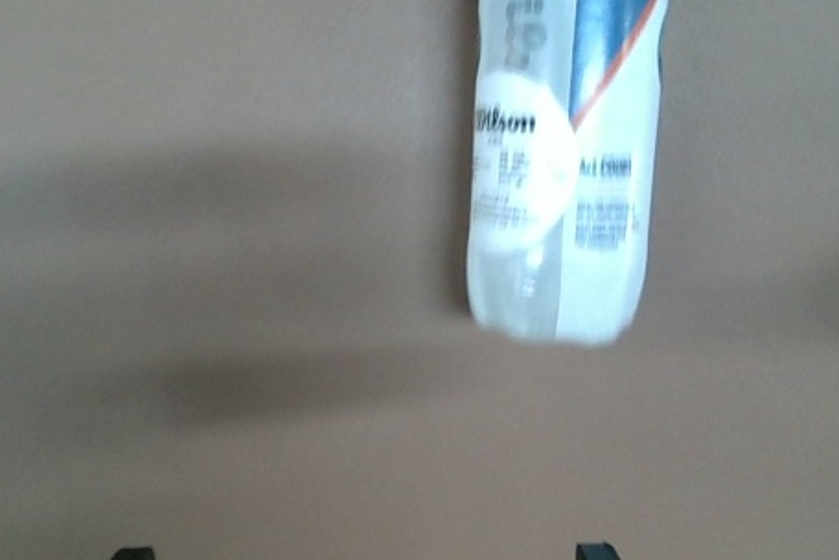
Q: In the wrist image, what vertical offset does the can seen at 567,93 have from the end effector's pointing axis? Report lengths in inches. Count down as positive.
A: -4.8
Q: Which side of the fingers is the can seen at 567,93 on, and how far over? Report lengths in inches. Use signs: + is left.
A: -2.6
Q: What is the depth gap between the gripper fingertips and the can seen at 567,93, along the approach direction only? Report lengths in inches.
A: 4.0
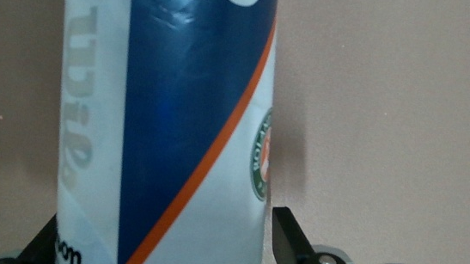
Q: In the wrist image, what vertical offset does the blurred tennis can seen at 178,94 have from the end effector's pointing axis? Report lengths in inches. Positive means down.
A: -2.7
Q: Which side of the fingers is the blurred tennis can seen at 178,94 on, and how far over? Report lengths in inches. Positive means left.
A: -0.2
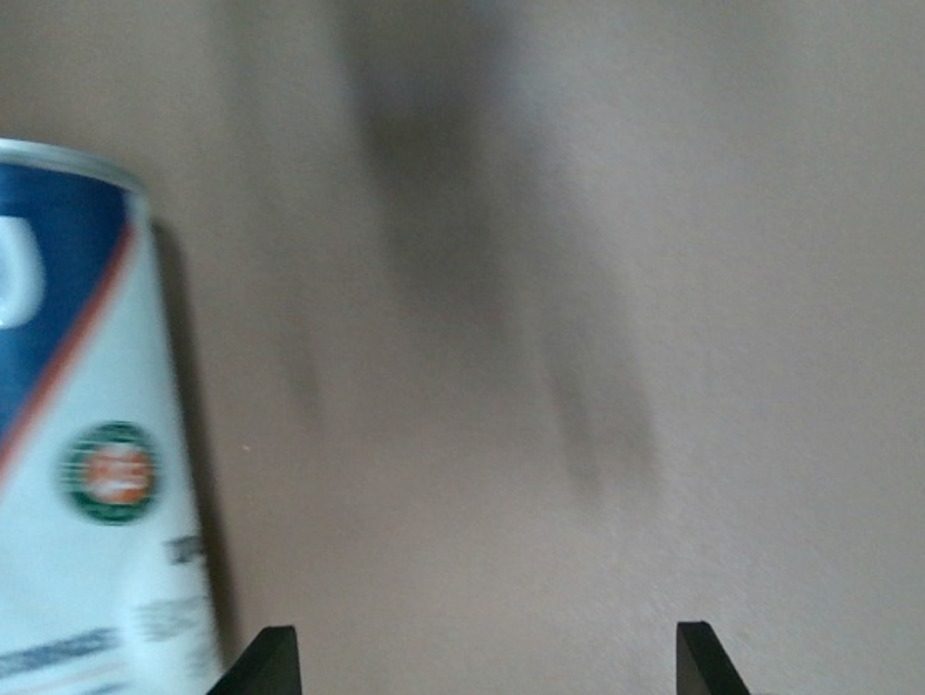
Q: In the wrist image, what vertical offset does the can seen at 80,465 have from the end effector's pointing axis? Report lengths in inches. Use signs: + is down.
A: -1.5
Q: Which side of the fingers is the can seen at 80,465 on, and how far over? Report lengths in inches. Positive means left.
A: 4.7
